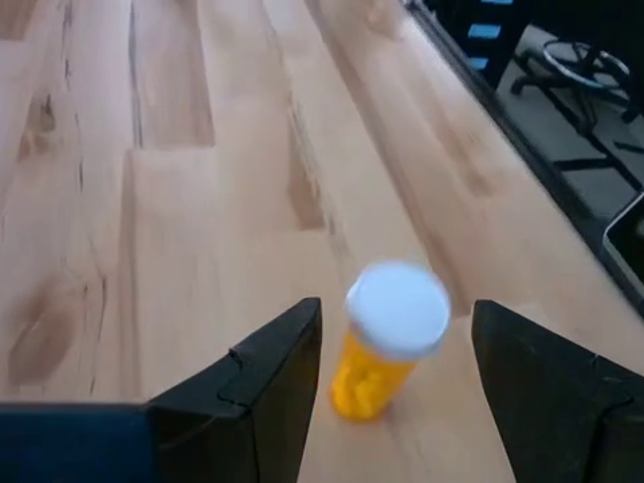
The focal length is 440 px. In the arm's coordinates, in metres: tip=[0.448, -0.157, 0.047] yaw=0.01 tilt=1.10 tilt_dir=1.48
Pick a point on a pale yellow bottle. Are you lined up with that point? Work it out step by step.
Pale yellow bottle: at (397, 301)
Going straight down, the gripper lands at: (406, 320)
Error right in the image: about -0.002 m
Error up in the image: about 0.005 m
Image right, in the arm's axes = (cos(yaw), sin(yaw)) = (cos(0.01), sin(0.01)) = (1.000, 0.010)
Image up, in the arm's axes = (-sin(yaw), cos(yaw)) = (-0.010, 1.000)
Move = error right * image right + error up * image up = -0.002 * (1.000, 0.010) + 0.005 * (-0.010, 1.000) = (-0.002, 0.005) m
Goal = tip + move = (0.448, -0.157) + (-0.002, 0.005) = (0.446, -0.152) m
Distance to move = sqrt((-0.002)^2 + 0.005^2) = 0.005 m
Lined up (within 0.02 m)? 0.005 < 0.02, so yes
